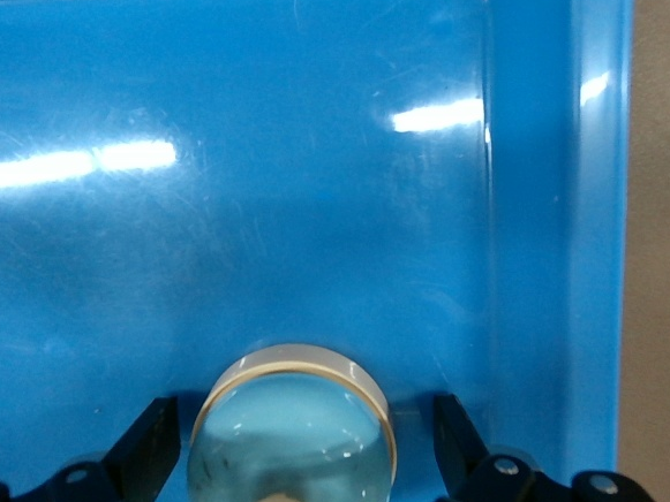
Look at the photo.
Q: Depth estimate for pixel column 215, row 214, please. Give it in cm. Leave out the unit.
A: 13.9
Q: Tell me the distance from the viewpoint to pixel column 439, row 191. Give it in cm. Leave out the unit.
A: 13.6
Q: How far is it from pixel column 61, row 341 over to pixel column 215, row 214, in cm? Leave out the unit.
A: 6.8
Q: How much distance separates the camera from pixel column 360, row 486, in cm? Leave out the unit.
A: 12.3
Q: Between pixel column 61, row 341 and pixel column 271, row 476, which is at greater depth?
A: pixel column 61, row 341
Q: What is the distance between the camera and pixel column 235, row 82, in cm? Leave out the unit.
A: 13.2
